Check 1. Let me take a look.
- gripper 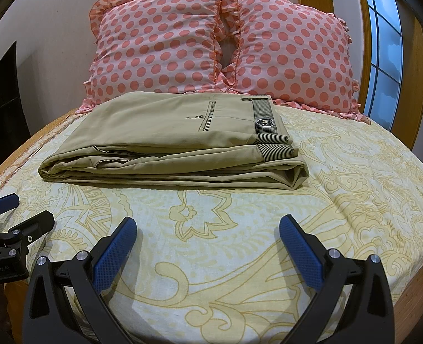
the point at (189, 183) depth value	0.144 metres.
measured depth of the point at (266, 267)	0.088 metres.
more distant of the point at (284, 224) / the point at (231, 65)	The point at (231, 65).
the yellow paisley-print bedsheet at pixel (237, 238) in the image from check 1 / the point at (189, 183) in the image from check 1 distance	0.062 metres.
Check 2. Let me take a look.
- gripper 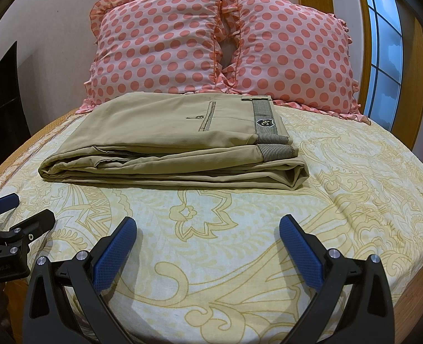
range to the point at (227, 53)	0.453 metres.
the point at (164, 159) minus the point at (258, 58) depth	-0.225 metres.
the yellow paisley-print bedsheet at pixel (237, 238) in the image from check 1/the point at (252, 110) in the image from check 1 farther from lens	The point at (252, 110) in the image from check 1.
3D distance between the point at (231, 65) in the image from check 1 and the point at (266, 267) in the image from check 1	0.505 metres.
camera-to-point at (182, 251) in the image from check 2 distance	0.098 metres.
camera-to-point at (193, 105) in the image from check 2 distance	0.271 metres.
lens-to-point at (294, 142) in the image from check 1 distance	0.211 metres.
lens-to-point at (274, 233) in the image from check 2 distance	0.107 metres.
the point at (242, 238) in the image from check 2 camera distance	0.106 metres.
